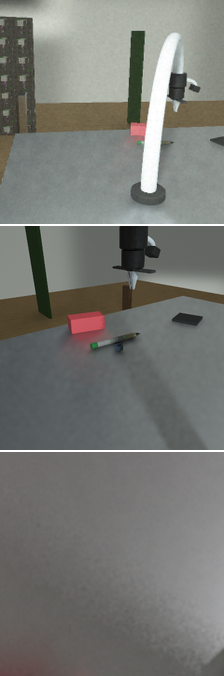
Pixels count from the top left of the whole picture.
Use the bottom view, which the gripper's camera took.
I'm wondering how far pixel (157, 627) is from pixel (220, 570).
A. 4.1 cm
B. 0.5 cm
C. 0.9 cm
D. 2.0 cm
A
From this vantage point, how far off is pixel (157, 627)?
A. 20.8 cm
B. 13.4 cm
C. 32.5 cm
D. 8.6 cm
A
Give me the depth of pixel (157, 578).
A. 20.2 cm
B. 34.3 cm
A
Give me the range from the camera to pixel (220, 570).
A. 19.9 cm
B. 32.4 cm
A
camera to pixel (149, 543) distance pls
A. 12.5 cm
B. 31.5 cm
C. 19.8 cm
C
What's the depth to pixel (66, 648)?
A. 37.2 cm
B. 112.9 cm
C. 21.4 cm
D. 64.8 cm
C
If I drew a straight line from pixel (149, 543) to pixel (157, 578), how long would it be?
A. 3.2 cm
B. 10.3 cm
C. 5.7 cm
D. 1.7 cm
D
